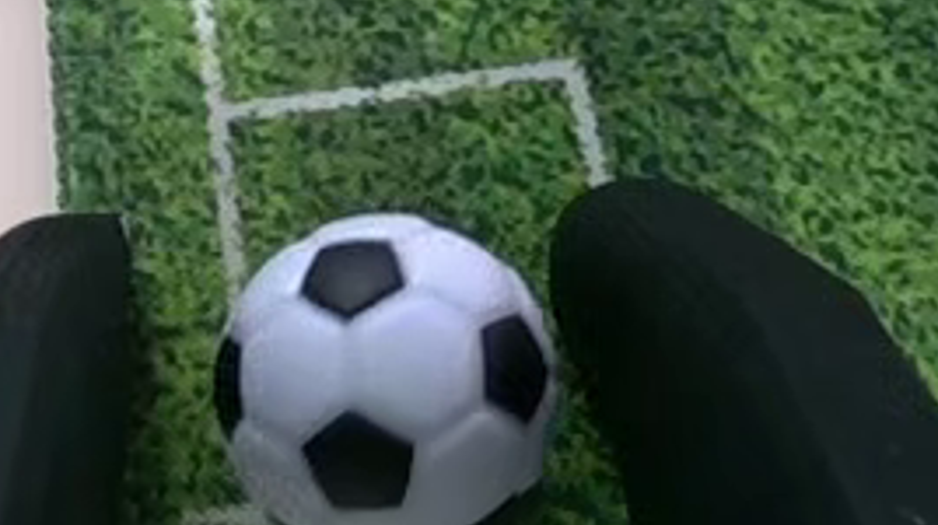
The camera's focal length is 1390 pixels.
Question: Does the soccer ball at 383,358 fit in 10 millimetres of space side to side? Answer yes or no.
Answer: No.

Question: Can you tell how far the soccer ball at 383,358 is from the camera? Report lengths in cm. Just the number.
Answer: 8.1

